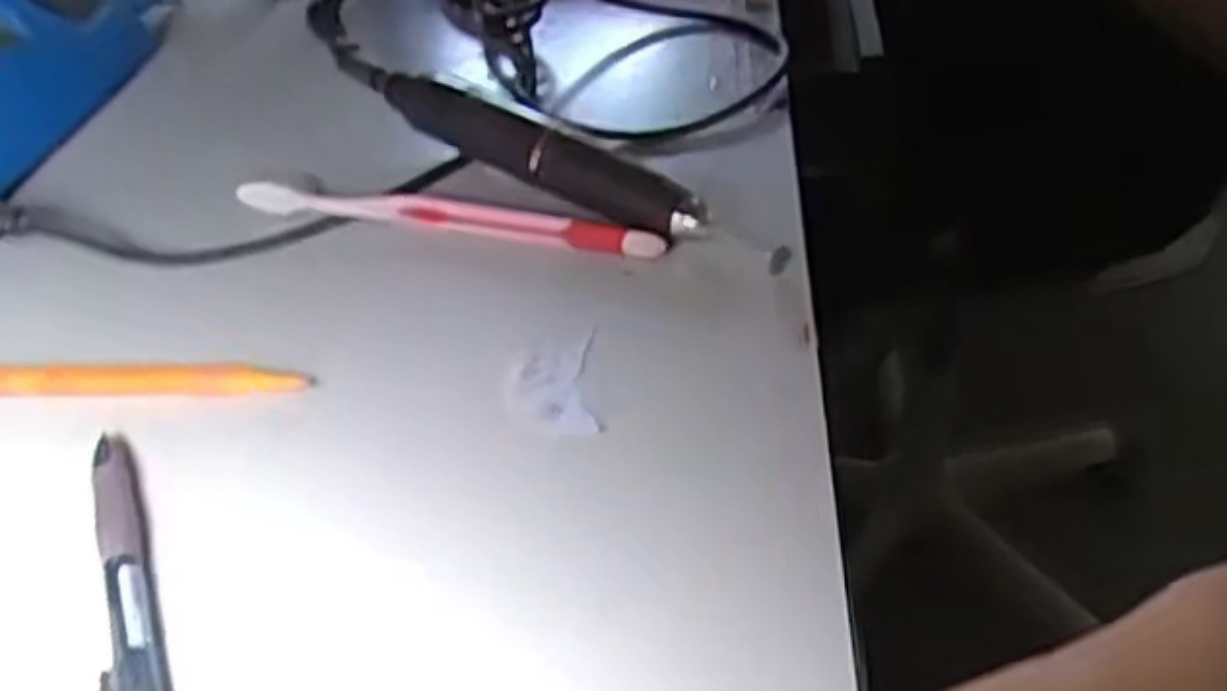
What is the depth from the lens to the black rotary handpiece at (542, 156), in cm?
47.9
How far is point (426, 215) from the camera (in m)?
0.459
